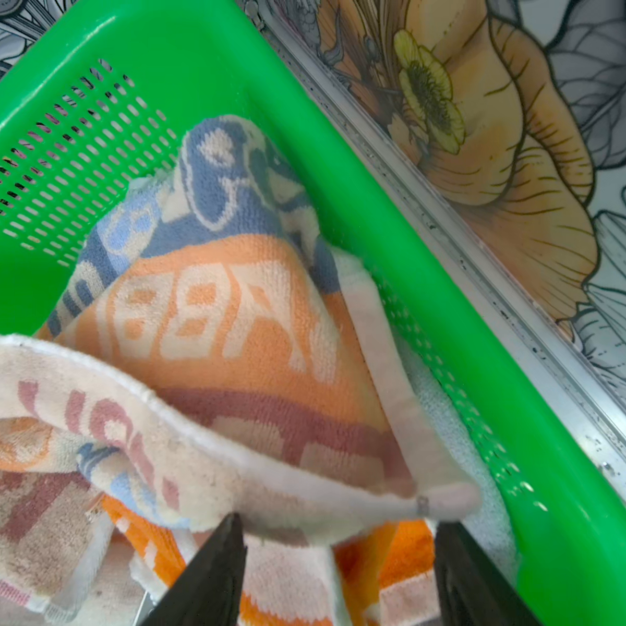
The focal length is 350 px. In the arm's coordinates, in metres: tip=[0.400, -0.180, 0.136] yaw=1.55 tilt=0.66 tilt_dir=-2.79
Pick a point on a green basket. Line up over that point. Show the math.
Green basket: at (86, 118)
Going straight down, the gripper lands at: (336, 531)
Error right in the image ≈ -0.171 m
Error up in the image ≈ 0.185 m
Image right, in the arm's axes = (cos(yaw), sin(yaw)) = (cos(1.55), sin(1.55)) = (0.021, 1.000)
Image up, in the arm's axes = (-sin(yaw), cos(yaw)) = (-1.000, 0.021)
Move = error right * image right + error up * image up = -0.171 * (0.021, 1.000) + 0.185 * (-1.000, 0.021) = (-0.189, -0.167) m
Target = tip + move = (0.400, -0.180) + (-0.189, -0.167) = (0.211, -0.347) m
Distance to move = sqrt((-0.189)^2 + (-0.167)^2) = 0.252 m
Lined up before moving (within 0.02 m)? 0.252 >= 0.02, so no
